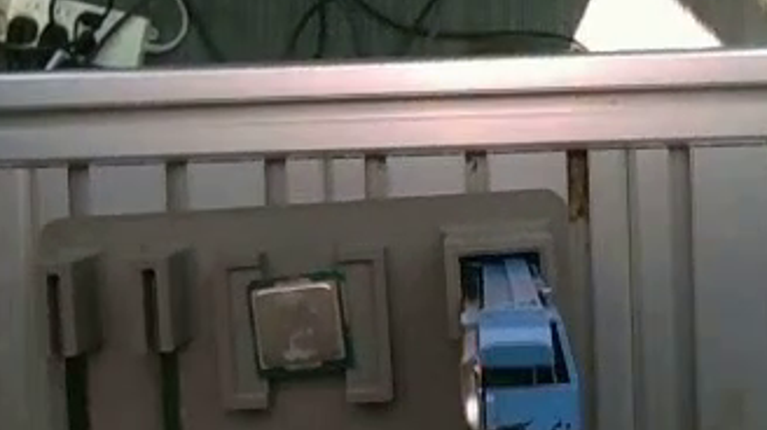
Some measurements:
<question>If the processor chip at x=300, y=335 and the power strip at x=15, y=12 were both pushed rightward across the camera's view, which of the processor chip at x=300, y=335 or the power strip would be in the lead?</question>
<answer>The processor chip.</answer>
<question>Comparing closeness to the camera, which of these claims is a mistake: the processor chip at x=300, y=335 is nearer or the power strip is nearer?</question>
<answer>The power strip is nearer.</answer>
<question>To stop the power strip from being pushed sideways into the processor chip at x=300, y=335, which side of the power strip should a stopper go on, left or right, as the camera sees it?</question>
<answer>Right.</answer>
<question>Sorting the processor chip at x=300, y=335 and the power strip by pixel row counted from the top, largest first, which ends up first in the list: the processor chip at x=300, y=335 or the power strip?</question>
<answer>The processor chip.</answer>
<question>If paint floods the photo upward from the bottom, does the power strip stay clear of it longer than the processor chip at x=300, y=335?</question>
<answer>Yes.</answer>
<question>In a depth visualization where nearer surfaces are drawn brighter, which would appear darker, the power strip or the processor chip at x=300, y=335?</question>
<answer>The power strip.</answer>
